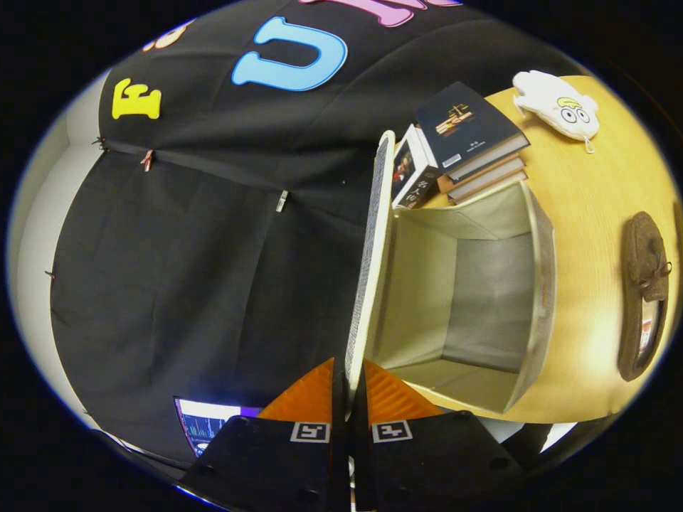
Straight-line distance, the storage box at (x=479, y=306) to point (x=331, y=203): 89cm.
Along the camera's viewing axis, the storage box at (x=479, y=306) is 34cm out.
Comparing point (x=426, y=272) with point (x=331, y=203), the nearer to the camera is point (x=426, y=272).
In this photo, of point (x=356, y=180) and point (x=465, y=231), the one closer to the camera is point (x=465, y=231).
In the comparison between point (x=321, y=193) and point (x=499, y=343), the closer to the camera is point (x=499, y=343).
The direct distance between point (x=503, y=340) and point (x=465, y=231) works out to 21cm.
